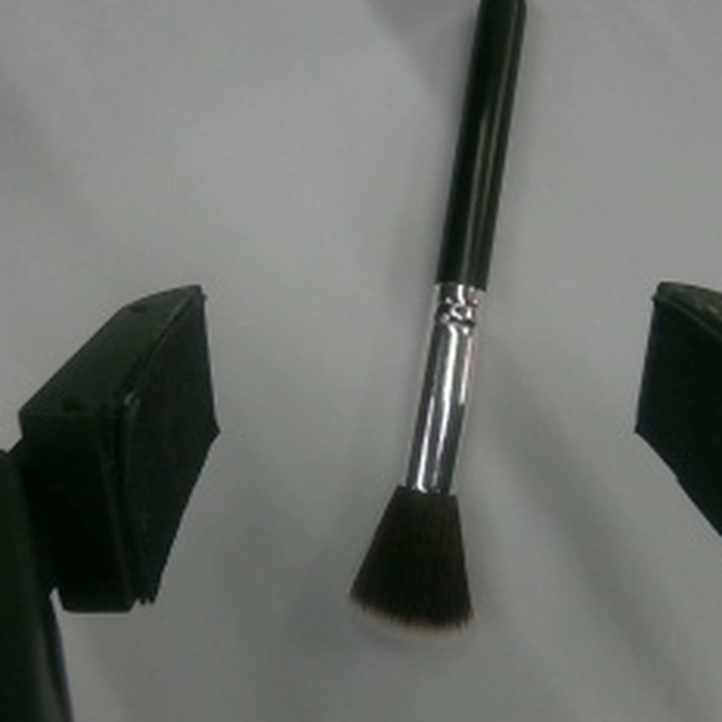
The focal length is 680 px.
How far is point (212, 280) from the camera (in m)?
0.166
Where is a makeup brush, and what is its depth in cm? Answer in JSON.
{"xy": [410, 584], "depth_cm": 13.8}
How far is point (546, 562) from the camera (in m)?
0.153
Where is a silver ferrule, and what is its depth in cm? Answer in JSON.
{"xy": [447, 382], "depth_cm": 15.1}
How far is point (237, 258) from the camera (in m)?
0.166
